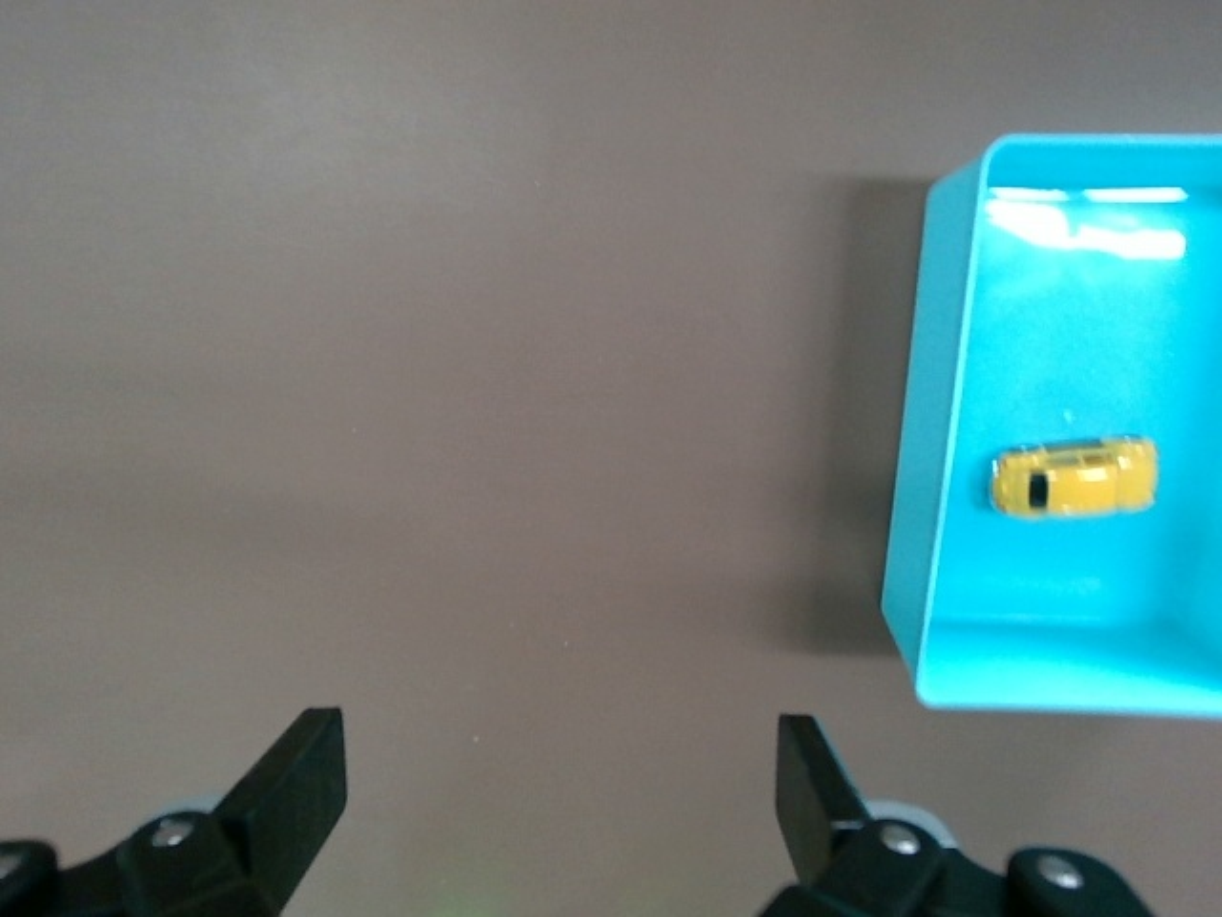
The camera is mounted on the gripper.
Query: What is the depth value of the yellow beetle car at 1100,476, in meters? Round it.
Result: About 0.47 m.
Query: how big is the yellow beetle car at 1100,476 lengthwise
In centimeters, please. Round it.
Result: About 10 cm.
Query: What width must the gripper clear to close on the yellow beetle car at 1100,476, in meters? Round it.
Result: About 0.05 m.
